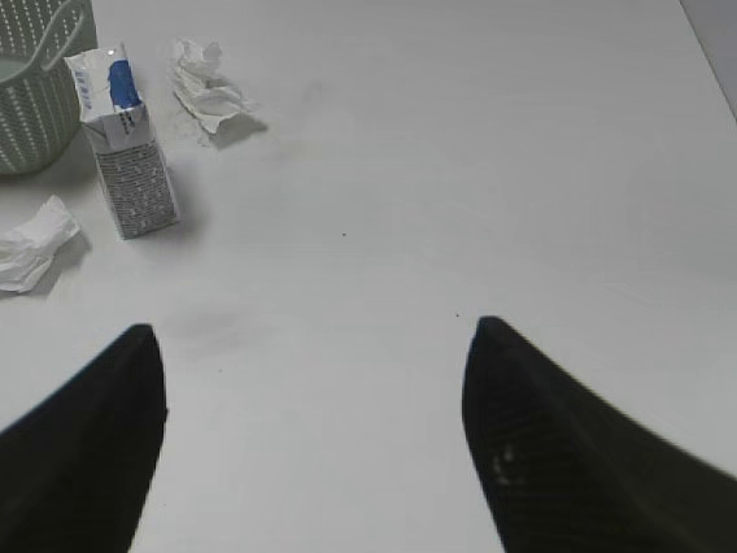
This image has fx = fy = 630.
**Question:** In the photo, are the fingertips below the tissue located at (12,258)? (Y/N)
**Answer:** Y

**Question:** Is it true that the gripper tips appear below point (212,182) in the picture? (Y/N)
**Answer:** Y

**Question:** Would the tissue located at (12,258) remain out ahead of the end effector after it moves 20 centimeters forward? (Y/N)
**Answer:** Y

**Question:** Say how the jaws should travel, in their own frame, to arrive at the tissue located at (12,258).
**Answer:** left by 18.9 centimeters; down by 10.5 centimeters; forward by 27.1 centimeters

